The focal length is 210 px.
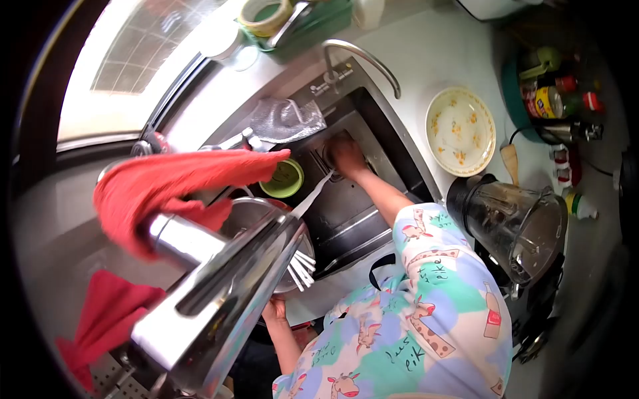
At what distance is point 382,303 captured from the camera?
290 millimetres

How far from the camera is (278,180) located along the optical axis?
1.997ft

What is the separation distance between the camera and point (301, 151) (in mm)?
675

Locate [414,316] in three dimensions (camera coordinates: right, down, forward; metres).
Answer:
(0.100, 0.130, 0.184)

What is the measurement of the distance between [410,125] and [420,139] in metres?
0.041

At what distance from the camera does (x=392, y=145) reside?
1.960 feet

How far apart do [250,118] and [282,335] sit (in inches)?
21.46

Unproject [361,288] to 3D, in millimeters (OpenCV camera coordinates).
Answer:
(95, 234, 491)

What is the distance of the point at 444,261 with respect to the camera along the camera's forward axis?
20.4cm

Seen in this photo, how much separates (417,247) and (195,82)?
0.567 meters

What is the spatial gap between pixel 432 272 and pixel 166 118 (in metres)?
0.644

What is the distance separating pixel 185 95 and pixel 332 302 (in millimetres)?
695

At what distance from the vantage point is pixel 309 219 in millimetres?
776

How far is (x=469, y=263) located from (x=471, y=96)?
15.70 inches

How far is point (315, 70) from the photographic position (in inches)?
15.95

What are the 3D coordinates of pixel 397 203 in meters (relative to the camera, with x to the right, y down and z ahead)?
(0.139, 0.008, 0.378)

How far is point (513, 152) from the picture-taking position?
366 millimetres

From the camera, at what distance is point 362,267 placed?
50.5cm
